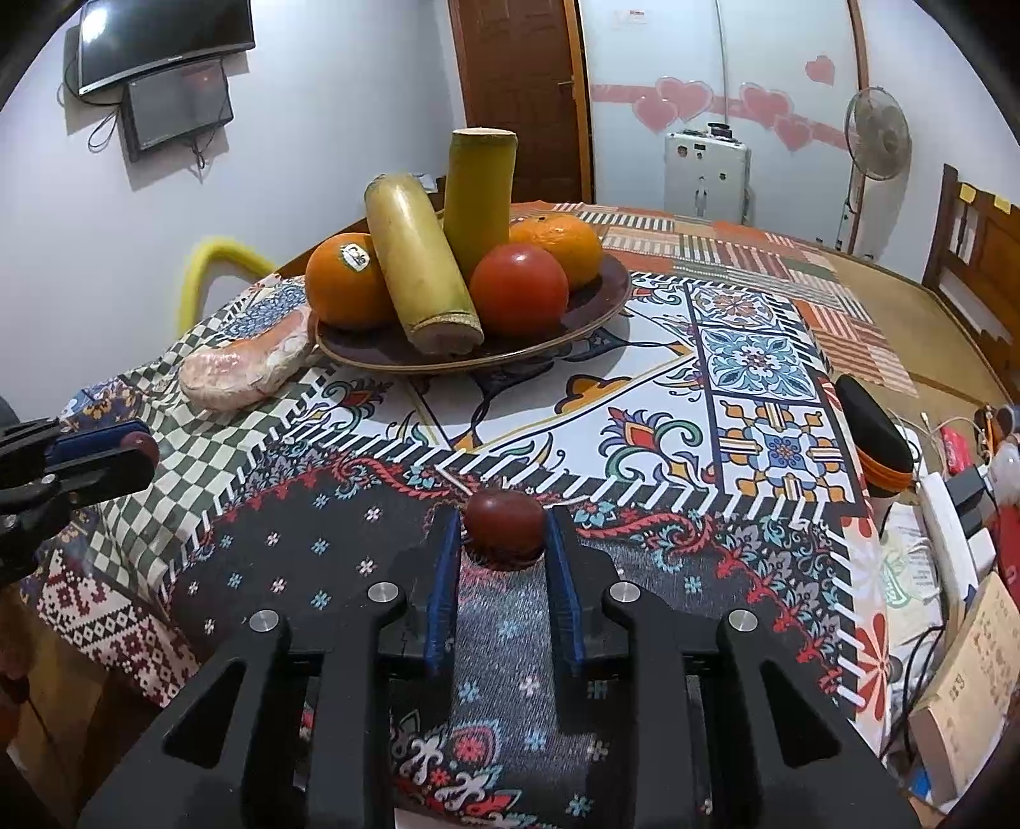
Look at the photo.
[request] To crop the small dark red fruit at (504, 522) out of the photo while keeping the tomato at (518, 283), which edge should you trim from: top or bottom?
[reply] bottom
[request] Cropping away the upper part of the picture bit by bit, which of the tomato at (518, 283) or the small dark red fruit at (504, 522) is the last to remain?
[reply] the small dark red fruit
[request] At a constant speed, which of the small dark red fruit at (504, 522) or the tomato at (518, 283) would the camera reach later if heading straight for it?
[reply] the tomato
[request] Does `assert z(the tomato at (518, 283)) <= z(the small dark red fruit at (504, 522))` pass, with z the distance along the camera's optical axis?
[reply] no
